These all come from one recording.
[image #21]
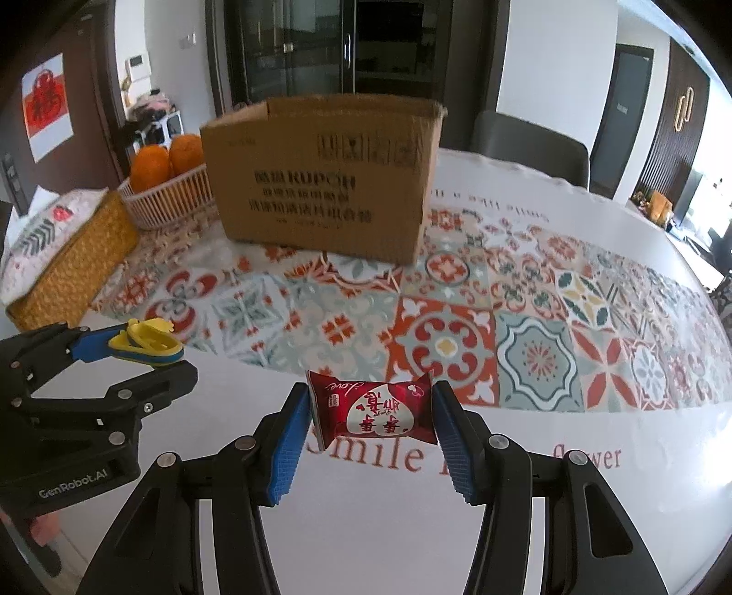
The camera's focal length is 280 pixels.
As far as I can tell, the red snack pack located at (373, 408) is 4 in from the camera.
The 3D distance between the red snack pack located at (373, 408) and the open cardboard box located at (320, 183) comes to 8 in.
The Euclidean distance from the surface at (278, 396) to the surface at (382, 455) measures 3 in.
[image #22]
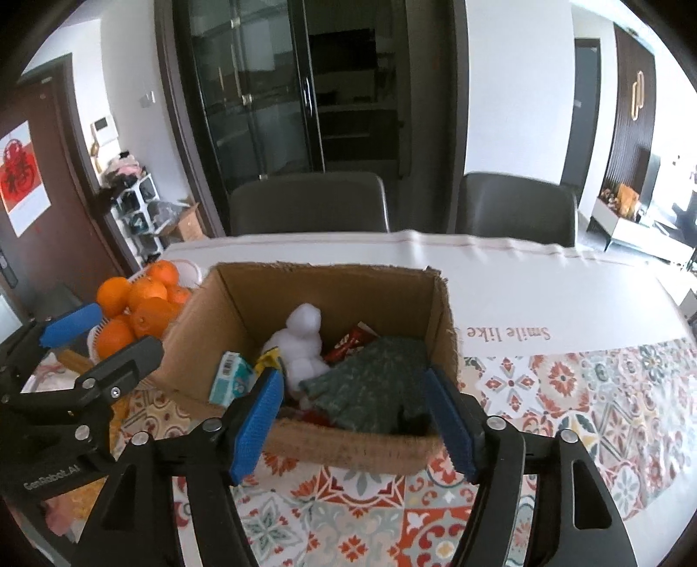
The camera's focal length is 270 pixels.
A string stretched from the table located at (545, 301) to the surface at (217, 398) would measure 20 in.
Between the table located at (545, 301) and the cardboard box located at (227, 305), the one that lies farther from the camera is the table.
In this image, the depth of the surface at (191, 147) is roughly 47 in.
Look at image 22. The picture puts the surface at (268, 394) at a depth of 4 in.
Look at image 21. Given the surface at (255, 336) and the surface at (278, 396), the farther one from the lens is the surface at (255, 336).
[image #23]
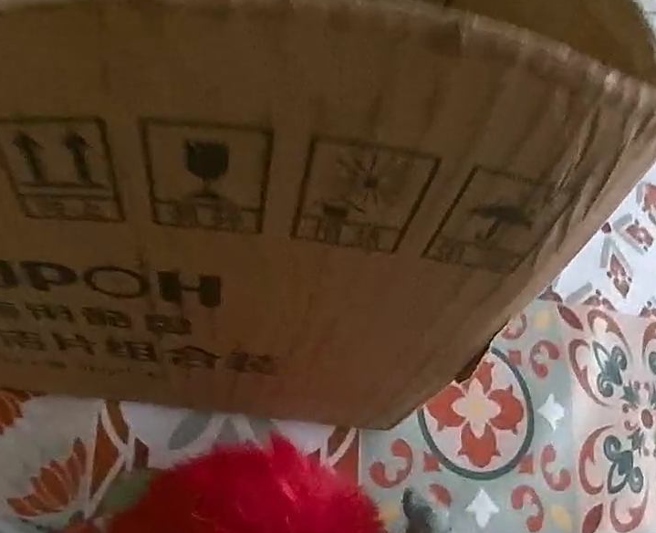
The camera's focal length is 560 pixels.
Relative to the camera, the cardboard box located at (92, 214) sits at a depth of 3 in.
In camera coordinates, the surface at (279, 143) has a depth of 3 in.
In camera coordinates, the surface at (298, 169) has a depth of 3 in.
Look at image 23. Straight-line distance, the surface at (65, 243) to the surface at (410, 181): 2 in.
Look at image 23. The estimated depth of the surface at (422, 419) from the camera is 8 in.
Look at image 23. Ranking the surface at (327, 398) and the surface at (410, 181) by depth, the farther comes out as the surface at (327, 398).
